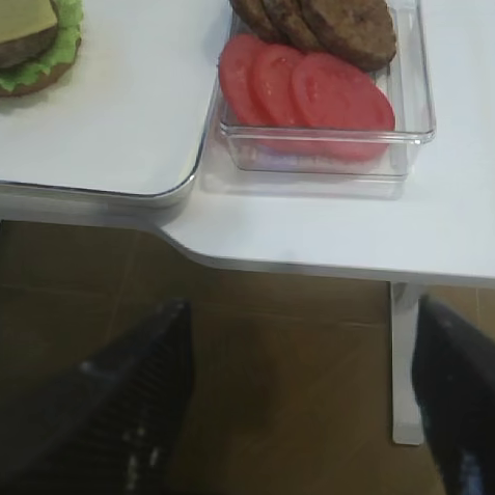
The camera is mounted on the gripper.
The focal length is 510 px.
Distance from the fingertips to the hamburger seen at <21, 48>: 33.0cm.
